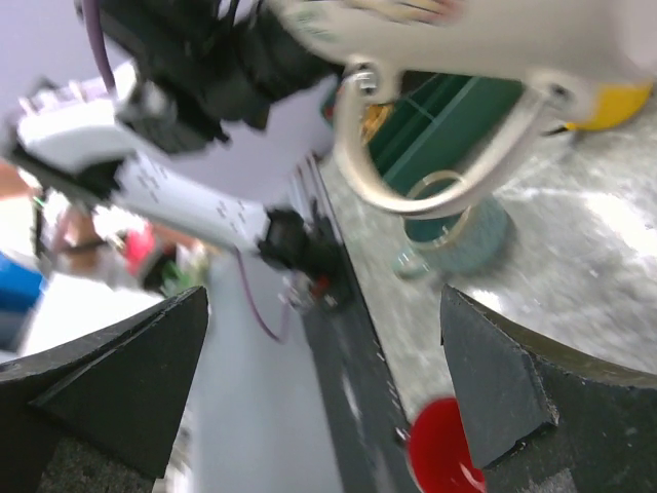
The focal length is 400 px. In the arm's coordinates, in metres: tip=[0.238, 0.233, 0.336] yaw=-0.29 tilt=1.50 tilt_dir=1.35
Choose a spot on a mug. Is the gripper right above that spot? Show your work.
Mug: pixel (457, 243)
Going straight down, the gripper lands at: (612, 416)
Error right in the picture ≈ -0.068 m
Error up in the picture ≈ 0.171 m
Picture right, in the arm's axes = (cos(yaw), sin(yaw)) = (cos(-0.29), sin(-0.29)) = (0.958, -0.286)
Picture up, in the arm's axes = (-sin(yaw), cos(yaw)) = (0.286, 0.958)
Move = error right × picture right + error up × picture up = -0.068 × (0.958, -0.286) + 0.171 × (0.286, 0.958) = (-0.016, 0.183) m
Goal = tip + move = (0.238, 0.233) + (-0.016, 0.183) = (0.222, 0.416) m
Distance to move = √((-0.016)² + 0.183²) = 0.184 m
Lined up (within 0.02 m)? 0.184 ≥ 0.02, so no
